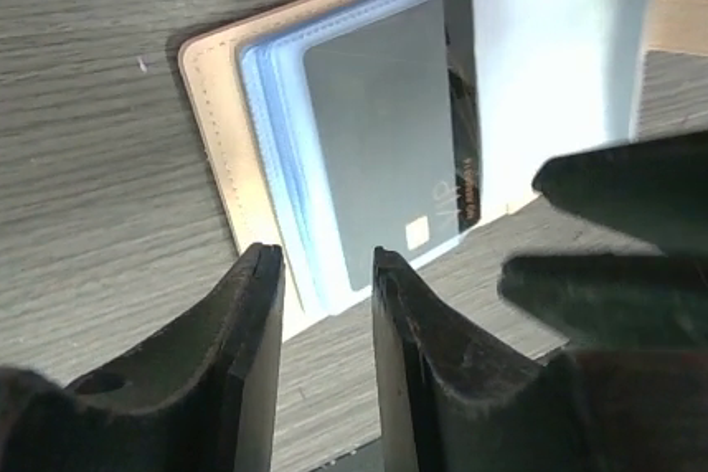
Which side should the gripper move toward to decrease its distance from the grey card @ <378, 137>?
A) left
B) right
B

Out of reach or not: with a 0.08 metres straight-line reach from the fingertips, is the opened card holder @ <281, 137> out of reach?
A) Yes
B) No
B

